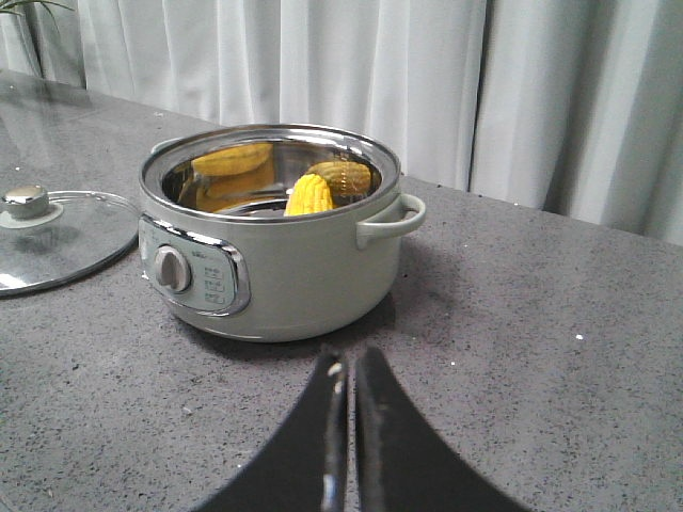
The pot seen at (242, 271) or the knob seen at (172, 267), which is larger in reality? The pot.
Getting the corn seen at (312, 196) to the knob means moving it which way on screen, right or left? Left.
